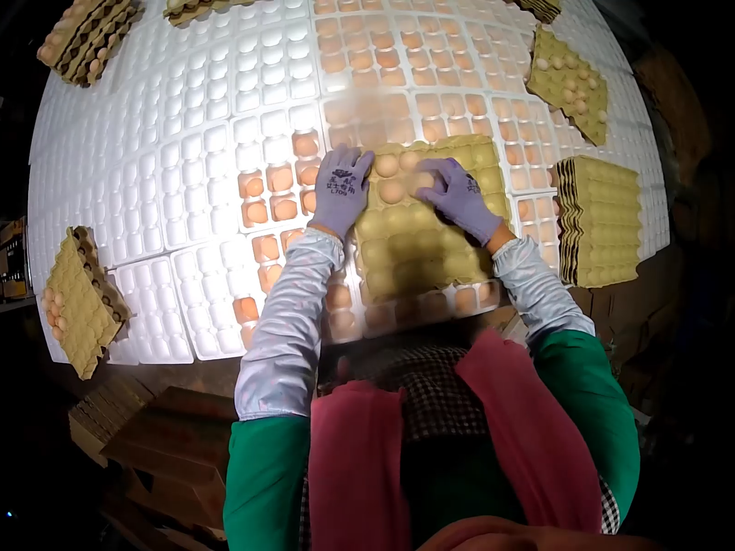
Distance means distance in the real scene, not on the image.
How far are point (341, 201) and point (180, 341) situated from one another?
47.9 centimetres

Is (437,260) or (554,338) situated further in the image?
(437,260)

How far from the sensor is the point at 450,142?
486mm

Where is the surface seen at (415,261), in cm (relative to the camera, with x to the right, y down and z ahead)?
(9.0, -2.6, 52.9)

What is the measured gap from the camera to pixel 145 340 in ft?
1.637

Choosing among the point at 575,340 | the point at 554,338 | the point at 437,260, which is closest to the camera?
the point at 575,340

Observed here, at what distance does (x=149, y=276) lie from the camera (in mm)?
484

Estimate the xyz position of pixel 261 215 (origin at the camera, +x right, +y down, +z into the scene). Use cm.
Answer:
(-21.0, -11.9, 52.6)

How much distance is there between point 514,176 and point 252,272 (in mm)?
606

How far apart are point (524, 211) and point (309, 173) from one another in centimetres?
48.7

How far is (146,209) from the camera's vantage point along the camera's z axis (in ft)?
1.562

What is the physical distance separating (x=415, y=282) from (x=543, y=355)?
11.38 inches

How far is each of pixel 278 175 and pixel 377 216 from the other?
22.0cm

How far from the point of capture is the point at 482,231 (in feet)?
1.297

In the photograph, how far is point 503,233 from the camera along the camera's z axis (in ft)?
1.290

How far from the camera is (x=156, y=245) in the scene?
0.482 metres

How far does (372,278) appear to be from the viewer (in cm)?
51.8

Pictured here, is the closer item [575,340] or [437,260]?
[575,340]

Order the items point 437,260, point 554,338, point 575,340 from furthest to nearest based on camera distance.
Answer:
1. point 437,260
2. point 554,338
3. point 575,340

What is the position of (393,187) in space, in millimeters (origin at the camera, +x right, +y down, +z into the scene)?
(46, -154, 479)

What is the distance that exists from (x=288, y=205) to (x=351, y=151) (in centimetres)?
16.7

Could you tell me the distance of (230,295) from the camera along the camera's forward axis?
0.515m
